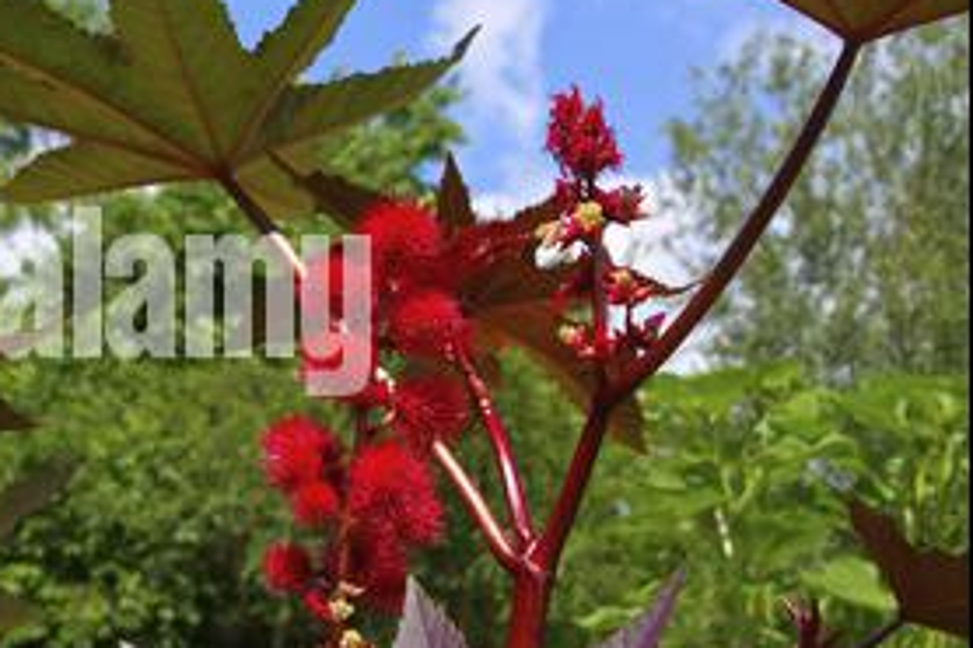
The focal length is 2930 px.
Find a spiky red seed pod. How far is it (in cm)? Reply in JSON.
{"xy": [393, 495], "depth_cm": 87.9}
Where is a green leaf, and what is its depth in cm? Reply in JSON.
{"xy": [141, 75], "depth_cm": 97.9}
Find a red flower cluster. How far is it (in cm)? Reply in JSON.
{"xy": [386, 415], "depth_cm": 90.9}
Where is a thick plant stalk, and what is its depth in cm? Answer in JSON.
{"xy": [617, 394], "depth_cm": 85.9}
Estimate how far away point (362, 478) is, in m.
0.879
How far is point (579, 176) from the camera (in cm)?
87.9
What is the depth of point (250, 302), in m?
0.977
